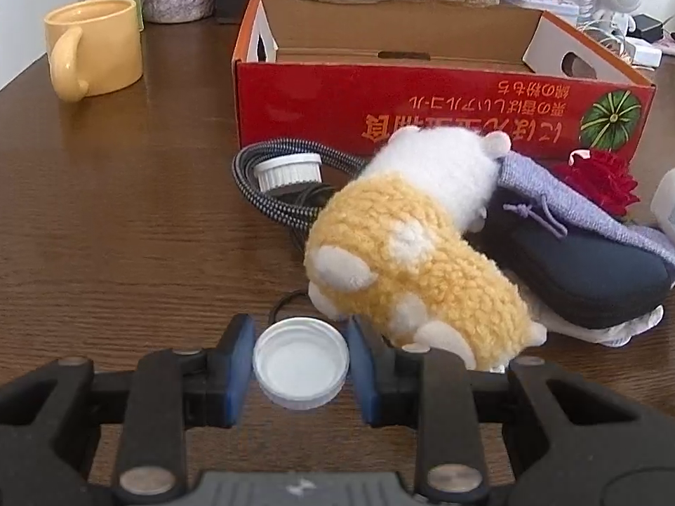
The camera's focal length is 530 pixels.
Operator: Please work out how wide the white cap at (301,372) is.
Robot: 2.2 centimeters
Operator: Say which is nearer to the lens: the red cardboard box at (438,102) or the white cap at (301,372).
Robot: the white cap
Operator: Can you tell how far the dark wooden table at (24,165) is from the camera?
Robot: 36.2 centimeters
